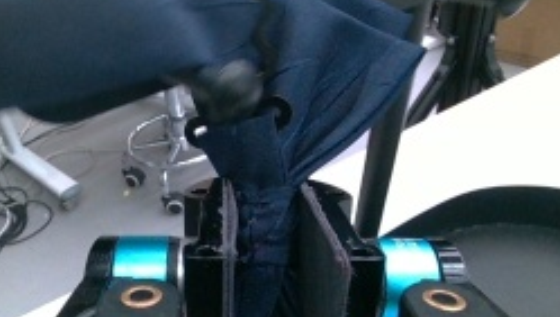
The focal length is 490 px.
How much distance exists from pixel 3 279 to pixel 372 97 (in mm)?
1342

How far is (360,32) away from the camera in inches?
3.83

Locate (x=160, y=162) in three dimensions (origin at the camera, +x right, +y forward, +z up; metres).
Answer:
(-0.388, 1.559, -0.014)

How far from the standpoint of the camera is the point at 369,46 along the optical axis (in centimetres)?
9.7

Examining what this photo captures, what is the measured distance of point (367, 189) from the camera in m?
0.210

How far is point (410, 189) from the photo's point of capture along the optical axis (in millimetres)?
378

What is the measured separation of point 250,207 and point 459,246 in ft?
0.805

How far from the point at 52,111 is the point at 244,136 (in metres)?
0.034

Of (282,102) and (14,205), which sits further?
(14,205)

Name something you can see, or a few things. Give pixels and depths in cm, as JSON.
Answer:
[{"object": "dark blue cap", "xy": [111, 46], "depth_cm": 8.3}]

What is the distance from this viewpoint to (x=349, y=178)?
1.278ft

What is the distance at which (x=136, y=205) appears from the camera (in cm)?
139.7

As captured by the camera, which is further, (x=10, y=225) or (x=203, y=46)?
(x=10, y=225)

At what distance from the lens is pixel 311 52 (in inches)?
3.66

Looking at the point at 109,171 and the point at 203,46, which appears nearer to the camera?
the point at 203,46

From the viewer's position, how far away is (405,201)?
367 millimetres

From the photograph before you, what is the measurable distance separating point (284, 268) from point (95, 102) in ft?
0.146

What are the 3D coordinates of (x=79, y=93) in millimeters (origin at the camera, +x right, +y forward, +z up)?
(-35, 82, 11)
